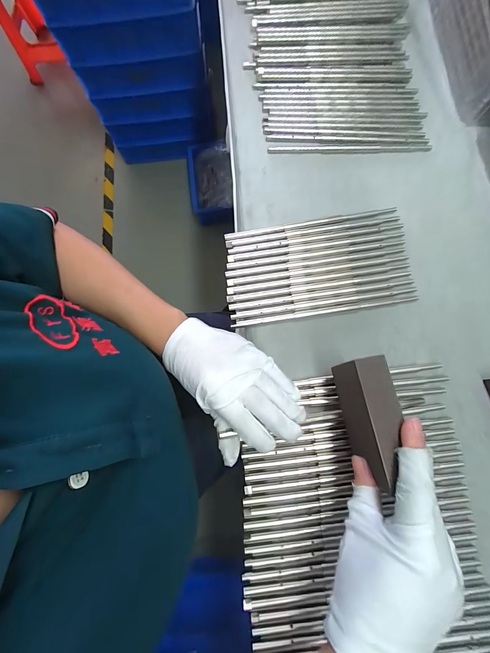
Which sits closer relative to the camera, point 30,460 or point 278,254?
point 30,460

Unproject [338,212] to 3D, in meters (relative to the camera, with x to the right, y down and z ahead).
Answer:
(0.115, -0.142, 0.358)

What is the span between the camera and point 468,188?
37.4cm

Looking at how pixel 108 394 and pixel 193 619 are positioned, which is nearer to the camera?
pixel 108 394

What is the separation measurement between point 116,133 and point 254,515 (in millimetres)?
1355

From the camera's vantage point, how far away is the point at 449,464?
11.93 inches

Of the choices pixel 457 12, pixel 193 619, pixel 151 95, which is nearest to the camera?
pixel 457 12

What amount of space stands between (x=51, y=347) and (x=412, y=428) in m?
0.253

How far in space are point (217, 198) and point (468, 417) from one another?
1007 mm

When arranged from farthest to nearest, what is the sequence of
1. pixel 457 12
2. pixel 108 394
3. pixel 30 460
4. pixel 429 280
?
pixel 457 12 → pixel 429 280 → pixel 108 394 → pixel 30 460

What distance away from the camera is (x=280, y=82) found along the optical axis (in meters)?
0.401

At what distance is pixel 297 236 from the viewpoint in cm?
35.2

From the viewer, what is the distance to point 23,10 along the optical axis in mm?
1297

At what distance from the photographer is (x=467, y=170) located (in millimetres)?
378

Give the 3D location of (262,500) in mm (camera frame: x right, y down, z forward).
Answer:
(16, 164, 296)

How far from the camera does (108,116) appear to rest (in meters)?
1.049

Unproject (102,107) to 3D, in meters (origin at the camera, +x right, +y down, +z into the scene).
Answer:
(-0.513, -0.789, 1.019)

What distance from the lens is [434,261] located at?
35.1 cm

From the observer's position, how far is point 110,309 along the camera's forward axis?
0.305 metres

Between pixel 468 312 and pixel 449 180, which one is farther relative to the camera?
pixel 449 180

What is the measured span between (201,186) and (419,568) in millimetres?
1177

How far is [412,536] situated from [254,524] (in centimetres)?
14.5

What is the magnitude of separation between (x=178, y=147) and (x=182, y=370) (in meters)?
1.206
